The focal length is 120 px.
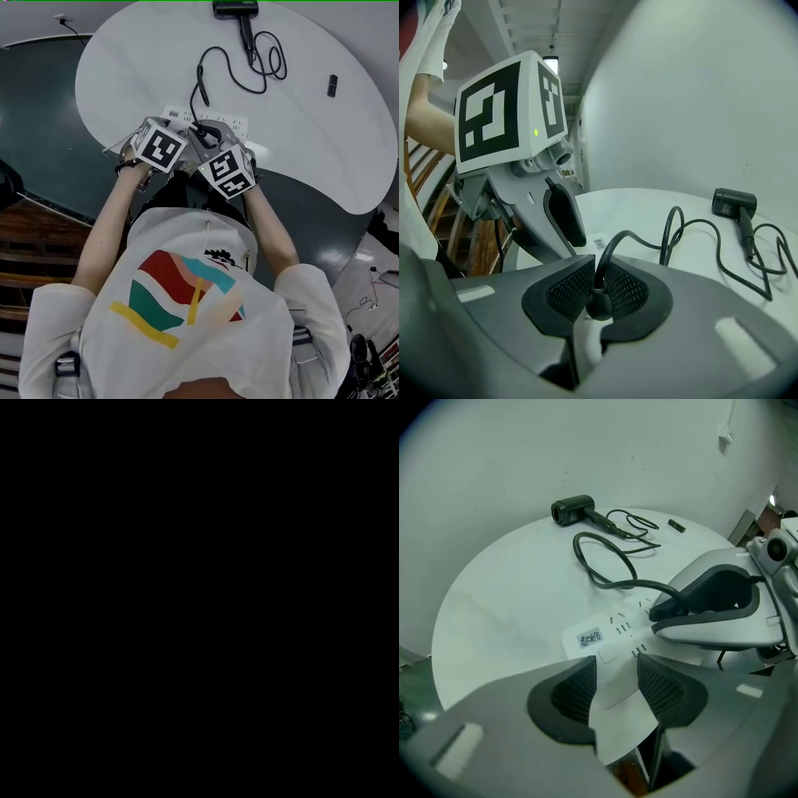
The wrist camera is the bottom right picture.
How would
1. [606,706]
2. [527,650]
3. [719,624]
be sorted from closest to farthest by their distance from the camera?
[719,624] → [606,706] → [527,650]

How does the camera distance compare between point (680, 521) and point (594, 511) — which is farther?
point (680, 521)

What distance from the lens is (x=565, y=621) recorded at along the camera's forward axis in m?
0.162

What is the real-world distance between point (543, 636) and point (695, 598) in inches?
7.18

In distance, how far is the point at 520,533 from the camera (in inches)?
12.12

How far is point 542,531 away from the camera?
0.998 feet

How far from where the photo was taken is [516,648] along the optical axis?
14.2 centimetres

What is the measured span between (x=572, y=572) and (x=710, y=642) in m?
0.212

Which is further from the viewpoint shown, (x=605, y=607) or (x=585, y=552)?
(x=585, y=552)

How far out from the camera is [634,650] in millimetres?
114

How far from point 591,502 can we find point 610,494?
6.28 inches

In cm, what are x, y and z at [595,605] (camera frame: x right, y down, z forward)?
(-0.4, 1.0, 17.4)

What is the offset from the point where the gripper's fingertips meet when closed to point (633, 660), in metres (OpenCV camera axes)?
(0.010, 0.012, 0.002)

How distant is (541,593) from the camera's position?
0.188 meters

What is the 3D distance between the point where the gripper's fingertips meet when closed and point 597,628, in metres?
0.038

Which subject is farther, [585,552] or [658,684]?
[585,552]

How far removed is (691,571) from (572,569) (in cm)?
18.7

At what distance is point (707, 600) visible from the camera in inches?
3.42

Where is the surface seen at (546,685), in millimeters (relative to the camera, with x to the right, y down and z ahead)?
(-27, 43, 50)

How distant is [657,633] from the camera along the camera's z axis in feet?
0.288

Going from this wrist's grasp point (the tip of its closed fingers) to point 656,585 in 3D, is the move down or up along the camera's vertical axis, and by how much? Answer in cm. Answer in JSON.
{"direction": "up", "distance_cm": 6.3}

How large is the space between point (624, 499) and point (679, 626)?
0.545 m

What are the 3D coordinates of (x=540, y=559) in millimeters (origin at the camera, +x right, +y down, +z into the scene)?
(-124, -82, 235)

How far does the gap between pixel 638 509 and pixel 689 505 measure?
38.3 centimetres

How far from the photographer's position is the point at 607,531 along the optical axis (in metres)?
0.280

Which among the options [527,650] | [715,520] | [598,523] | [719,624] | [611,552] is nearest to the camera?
[719,624]

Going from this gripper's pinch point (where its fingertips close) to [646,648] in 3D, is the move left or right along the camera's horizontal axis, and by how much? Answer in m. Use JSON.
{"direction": "right", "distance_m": 0.027}
